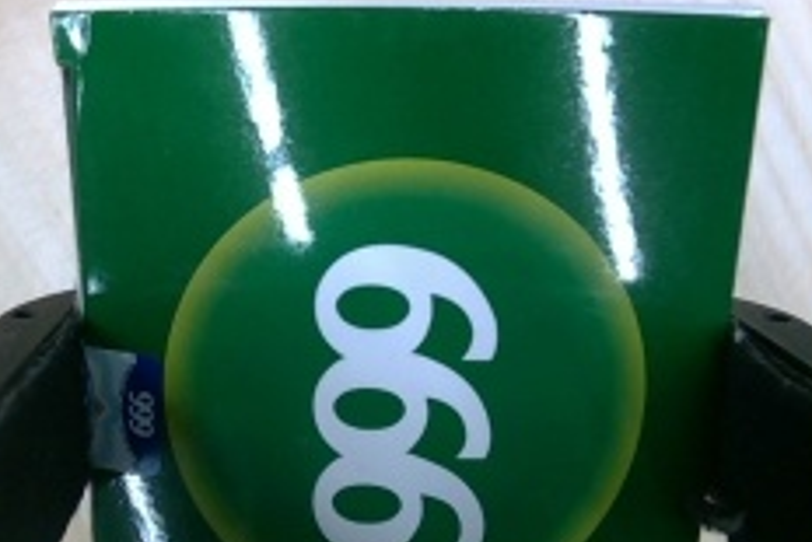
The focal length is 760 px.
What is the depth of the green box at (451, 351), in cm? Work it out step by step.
True size: about 7.0 cm
Edges: (96, 351), (719, 351)
Size in the image = 719 - 96 = 623 px
Depth = focal length * true size / size in the image = 760 * 7.0 / 623 = 8.5 cm
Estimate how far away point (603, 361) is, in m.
0.084
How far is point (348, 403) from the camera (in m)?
0.085
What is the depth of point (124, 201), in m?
0.083
